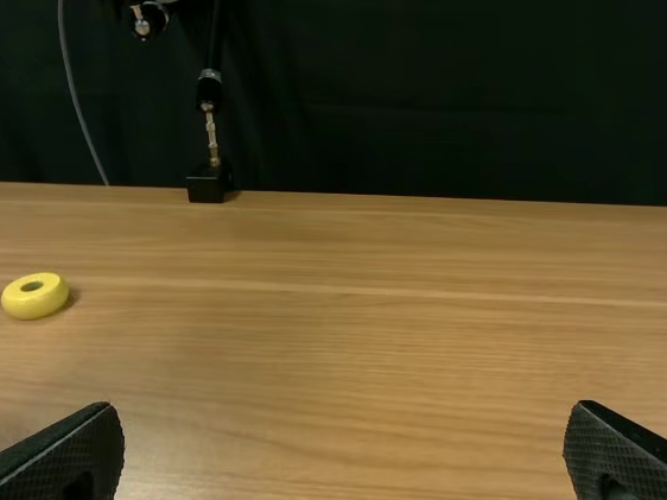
**Please tell me the depth of pixel 253,373 as seen from the camera. Answer in mm. Answer in JSON.**
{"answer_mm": 328}

**What depth would a depth sensor at the camera report for pixel 1,145? Answer in mm. Answer in JSON.**
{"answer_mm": 746}

**Give me the depth of pixel 578,305. Answer in mm. Answer in JSON.**
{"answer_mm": 398}

